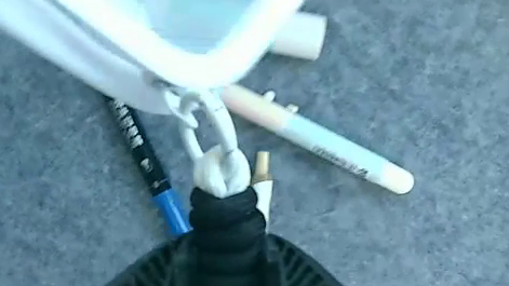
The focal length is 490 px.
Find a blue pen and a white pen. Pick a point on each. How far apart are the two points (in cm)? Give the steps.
Blue pen: at (165, 195), depth ≈ 22.3 cm
White pen: at (325, 144), depth ≈ 22.2 cm
Difference in the image plane ≈ 7.7 cm
Depth difference = 22.3 − 22.2 = 0.1 cm
Straight-line distance = √(difference in the image plane² + depth difference²) = √(7.7² + 0.1²) = 7.7 cm
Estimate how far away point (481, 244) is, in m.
0.234
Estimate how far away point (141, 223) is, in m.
0.229
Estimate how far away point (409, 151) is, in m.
0.235
